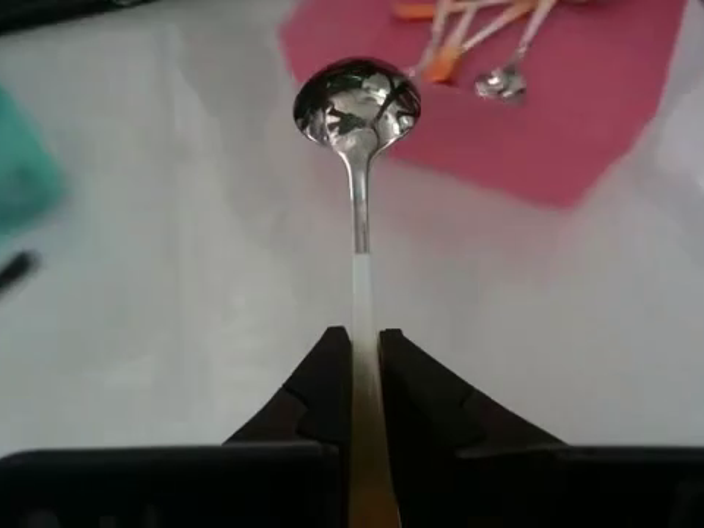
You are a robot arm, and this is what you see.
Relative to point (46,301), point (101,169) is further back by 5 cm.
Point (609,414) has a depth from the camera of 21 cm.
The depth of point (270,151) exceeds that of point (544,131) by 8 cm.
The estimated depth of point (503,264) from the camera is 25 cm.
